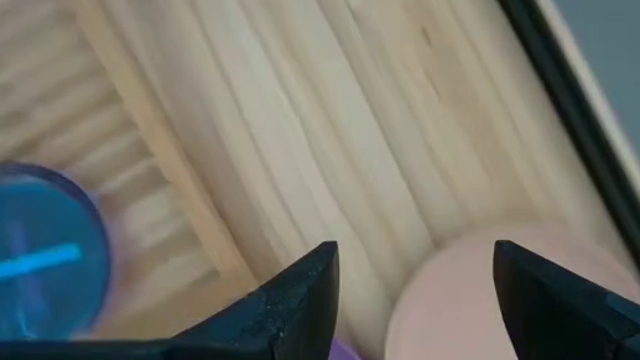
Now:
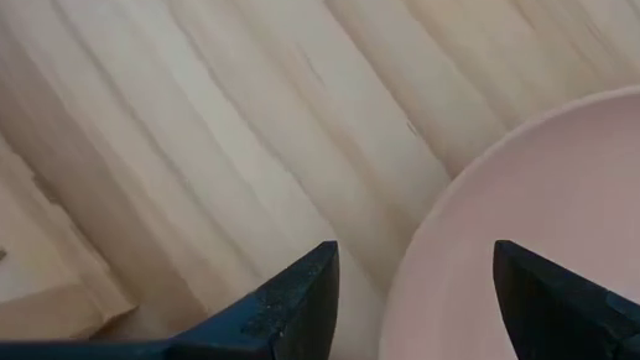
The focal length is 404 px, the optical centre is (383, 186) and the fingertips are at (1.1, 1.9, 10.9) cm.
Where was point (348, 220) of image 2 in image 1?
[374, 247]
